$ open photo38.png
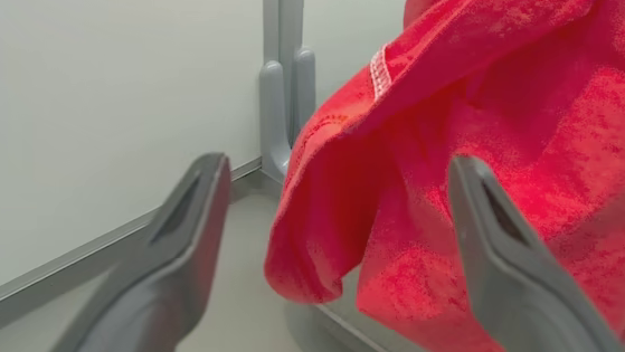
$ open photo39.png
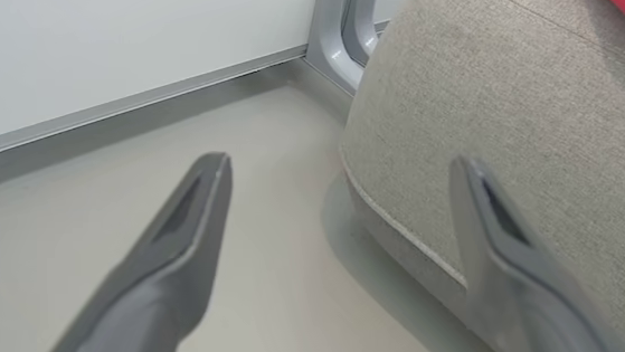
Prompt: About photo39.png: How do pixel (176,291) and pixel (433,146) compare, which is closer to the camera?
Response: Pixel (176,291).

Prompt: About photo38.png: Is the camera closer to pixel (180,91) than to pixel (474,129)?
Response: No.

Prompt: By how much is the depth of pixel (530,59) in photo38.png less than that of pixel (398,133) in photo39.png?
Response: 28.2 centimeters.

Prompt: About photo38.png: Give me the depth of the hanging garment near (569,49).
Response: Approx. 15.9 centimeters.

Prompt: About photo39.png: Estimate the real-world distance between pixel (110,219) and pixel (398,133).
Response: Approx. 31.5 centimeters.

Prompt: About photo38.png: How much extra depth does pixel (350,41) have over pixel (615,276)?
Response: Approx. 74.1 centimeters.

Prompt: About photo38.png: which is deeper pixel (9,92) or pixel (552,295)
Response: Pixel (9,92).

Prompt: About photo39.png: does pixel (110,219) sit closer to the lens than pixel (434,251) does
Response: No.

